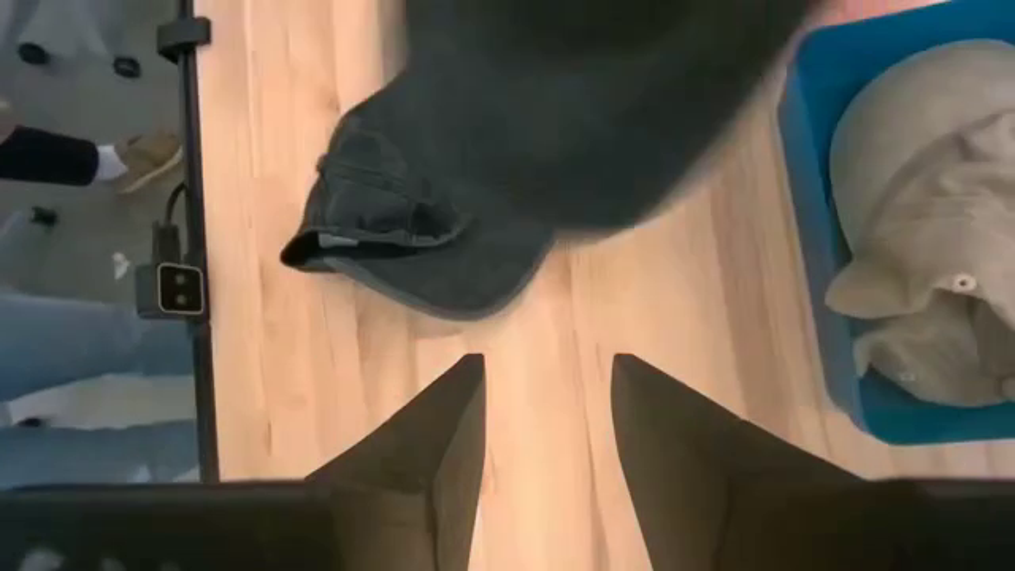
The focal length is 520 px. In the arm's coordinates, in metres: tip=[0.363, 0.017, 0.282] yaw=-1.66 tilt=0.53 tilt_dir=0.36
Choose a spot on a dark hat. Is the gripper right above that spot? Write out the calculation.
Dark hat: pixel (446, 259)
Going straight down, the gripper lands at: (612, 355)
Gap right in the image ≈ -0.126 m
Gap up in the image ≈ 0.074 m
Image right, in the arm's axes = (cos(yaw), sin(yaw)) = (cos(-1.66), sin(-1.66)) = (-0.089, -0.996)
Image up, in the arm's axes = (-sin(yaw), cos(yaw)) = (0.996, -0.089)
Move = gap right · image right + gap up · image up = -0.126 · (-0.089, -0.996) + 0.074 · (0.996, -0.089) = (0.085, 0.119) m
New position = tip + move = (0.363, 0.017) + (0.085, 0.119) = (0.448, 0.136) m
Length of the move = √(0.085² + 0.119²) = 0.146 m
Lined up (within 0.02 m)? 0.146 ≥ 0.02, so no
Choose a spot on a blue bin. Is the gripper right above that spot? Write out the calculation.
Blue bin: pixel (847, 53)
Going straight down, the gripper lands at: (612, 355)
Gap right in the image ≈ 0.158 m
Gap up in the image ≈ 0.198 m
Image right, in the arm's axes = (cos(yaw), sin(yaw)) = (cos(-1.66), sin(-1.66)) = (-0.089, -0.996)
Image up, in the arm's axes = (-sin(yaw), cos(yaw)) = (0.996, -0.089)
Move = gap right · image right + gap up · image up = 0.158 · (-0.089, -0.996) + 0.198 · (0.996, -0.089) = (0.183, -0.175) m
New position = tip + move = (0.363, 0.017) + (0.183, -0.175) = (0.546, -0.158) m
Length of the move = √(0.183² + (-0.175)²) = 0.253 m
Lined up (within 0.02 m)? 0.253 ≥ 0.02, so no
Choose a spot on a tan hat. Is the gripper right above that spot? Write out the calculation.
Tan hat: pixel (922, 159)
Going straight down, the gripper lands at: (612, 355)
Gap right in the image ≈ 0.178 m
Gap up in the image ≈ 0.112 m
Image right, in the arm's axes = (cos(yaw), sin(yaw)) = (cos(-1.66), sin(-1.66)) = (-0.089, -0.996)
Image up, in the arm's axes = (-sin(yaw), cos(yaw)) = (0.996, -0.089)
Move = gap right · image right + gap up · image up = 0.178 · (-0.089, -0.996) + 0.112 · (0.996, -0.089) = (0.096, -0.187) m
New position = tip + move = (0.363, 0.017) + (0.096, -0.187) = (0.459, -0.170) m
Length of the move = √(0.096² + (-0.187)²) = 0.210 m
Lined up (within 0.02 m)? 0.210 ≥ 0.02, so no
